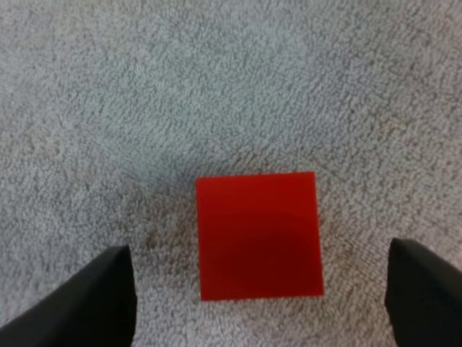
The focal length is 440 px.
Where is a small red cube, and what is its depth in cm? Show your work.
Position in the image: (259, 235)
Edge pixels: (255, 174), (262, 298)
Span in the image = √((262 - 255)² + (298 - 174)²) = 124 px
Physical span ≈ 3.9 cm
Depth = focal length · physical span / span in the image = 440 · 3.9 / 124 = 13.8 cm
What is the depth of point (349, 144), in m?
0.178
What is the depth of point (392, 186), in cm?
17.6
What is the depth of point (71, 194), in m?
0.180
